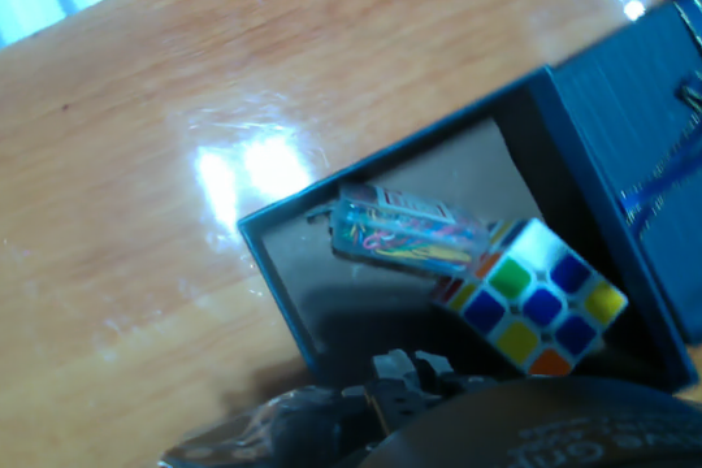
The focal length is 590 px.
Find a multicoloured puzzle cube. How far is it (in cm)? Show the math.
Location: (536, 299)
Edges: (483, 257), (588, 350)
Size in pixels = √((588 - 483)² + (350 - 257)²) = 140 px
Actual size ≈ 6.0 cm
Depth = focal length · actual size / size in pixels = 590 · 6.0 / 140 = 25.3 cm
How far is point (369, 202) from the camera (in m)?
0.26
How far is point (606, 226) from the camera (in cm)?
25.5
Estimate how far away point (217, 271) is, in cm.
31.3
